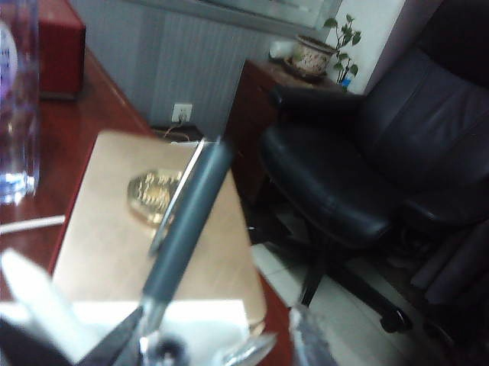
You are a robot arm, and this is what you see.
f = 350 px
### Move the end effector until it points at the white label near column 9, row 61 — how far in each direction, sideways and vertical?
Left 15.2 cm, then up 3.9 cm.

### Tell me whether the jaws would still fall short of the white label near column 9, row 61 once pushed 10 cm along their axis.
Yep.

### Ignoring left-right and up-down, how far ahead of the fingers along the gripper's axis is the dark red box near column 62, row 28?
36.2 cm.

### From the wrist cam's point of view, where is the dark red box near column 62, row 28 relative to the gripper's aim, horizontally and vertically?
Left 20.7 cm, then up 4.3 cm.

